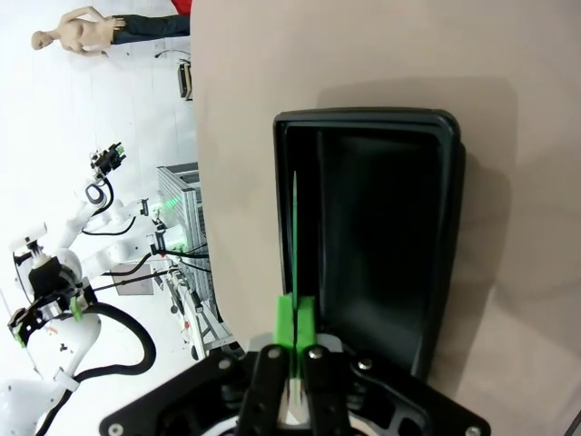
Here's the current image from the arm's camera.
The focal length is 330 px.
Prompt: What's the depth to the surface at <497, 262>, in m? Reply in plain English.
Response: Depth: 0.13 meters.

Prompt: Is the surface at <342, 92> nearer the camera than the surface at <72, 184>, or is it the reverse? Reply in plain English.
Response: Closer: the surface at <342, 92>

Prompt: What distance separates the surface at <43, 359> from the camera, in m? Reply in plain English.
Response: The surface at <43, 359> sits about 2.63 meters away.

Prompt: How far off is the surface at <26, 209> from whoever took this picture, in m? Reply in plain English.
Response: Around 2.32 meters.

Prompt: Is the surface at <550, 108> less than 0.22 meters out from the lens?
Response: Yes.

